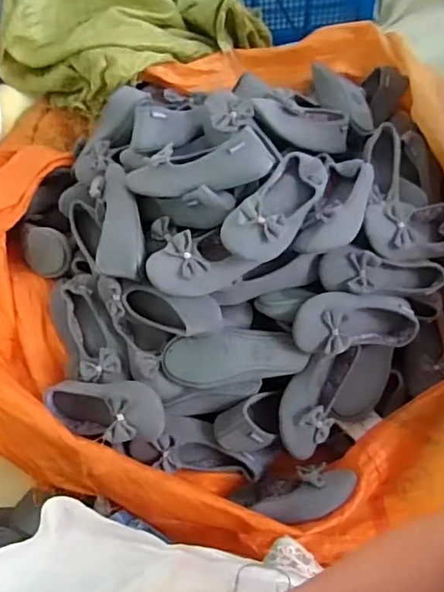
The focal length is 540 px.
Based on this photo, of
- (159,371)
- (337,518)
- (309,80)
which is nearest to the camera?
(337,518)

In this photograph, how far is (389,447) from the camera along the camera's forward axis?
0.840 metres

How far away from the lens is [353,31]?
125.9 cm

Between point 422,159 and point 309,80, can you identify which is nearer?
point 422,159

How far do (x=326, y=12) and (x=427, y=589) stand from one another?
1.685 m

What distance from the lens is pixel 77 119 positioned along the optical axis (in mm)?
1344

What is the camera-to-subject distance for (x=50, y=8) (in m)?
1.362

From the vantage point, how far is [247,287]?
2.975 ft

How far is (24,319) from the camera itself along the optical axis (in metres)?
1.067

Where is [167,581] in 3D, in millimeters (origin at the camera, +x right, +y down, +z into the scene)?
(-51, 271, 497)

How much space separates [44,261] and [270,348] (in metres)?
0.546

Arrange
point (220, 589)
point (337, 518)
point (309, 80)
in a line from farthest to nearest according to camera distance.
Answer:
point (309, 80) > point (337, 518) > point (220, 589)

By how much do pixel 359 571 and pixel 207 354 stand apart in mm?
523

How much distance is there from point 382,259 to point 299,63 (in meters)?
0.604

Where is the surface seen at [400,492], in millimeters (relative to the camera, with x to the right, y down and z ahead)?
(300, 330, 870)

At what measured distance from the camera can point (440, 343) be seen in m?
0.989

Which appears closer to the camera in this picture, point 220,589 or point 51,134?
point 220,589

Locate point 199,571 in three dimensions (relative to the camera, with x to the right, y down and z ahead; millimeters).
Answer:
(-21, 265, 503)

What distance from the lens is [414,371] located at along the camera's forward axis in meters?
0.972

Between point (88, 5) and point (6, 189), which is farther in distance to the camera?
point (88, 5)

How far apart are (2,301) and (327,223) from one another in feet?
2.141

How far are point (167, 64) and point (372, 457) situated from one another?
3.093 feet

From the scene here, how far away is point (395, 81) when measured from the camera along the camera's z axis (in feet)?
3.971
